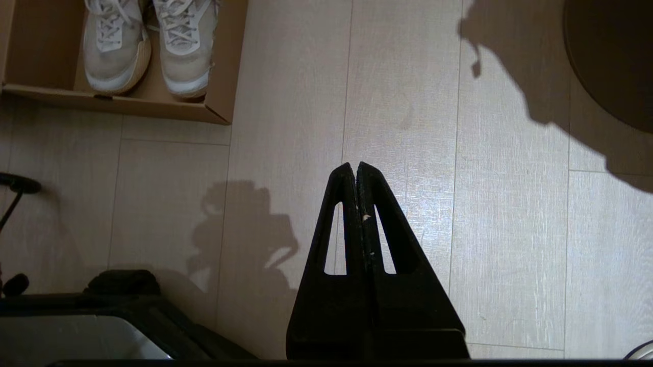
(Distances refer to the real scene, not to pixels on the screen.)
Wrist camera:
pixel (120, 195) / pixel (68, 239) distance: 4.9 in
depth of pixel (120, 195): 23.6 in
camera range to pixel (440, 188): 23.2 in
3D dist pixel (440, 188) to pixel (427, 52): 9.8 in
depth reading for pixel (427, 52): 23.5 in
camera range to pixel (222, 204): 23.4 in
